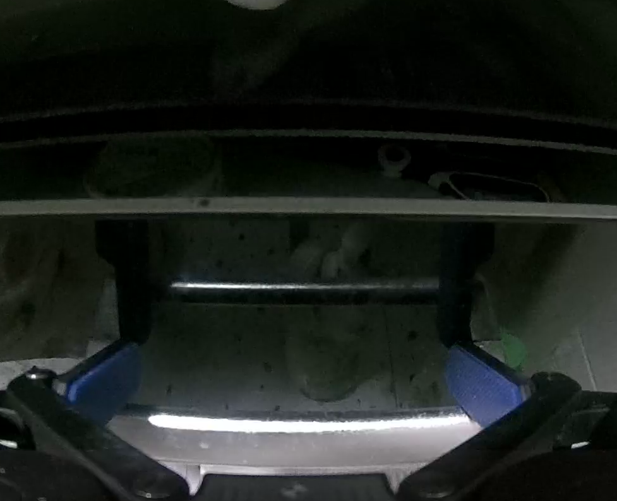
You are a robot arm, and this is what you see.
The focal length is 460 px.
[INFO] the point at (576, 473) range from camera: 56 mm
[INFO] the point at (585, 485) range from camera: 53 mm
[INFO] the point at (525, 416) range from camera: 77 mm
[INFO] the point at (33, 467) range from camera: 55 mm
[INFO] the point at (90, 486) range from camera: 55 mm
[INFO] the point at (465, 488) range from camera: 58 mm
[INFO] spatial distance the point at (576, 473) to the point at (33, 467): 80 mm
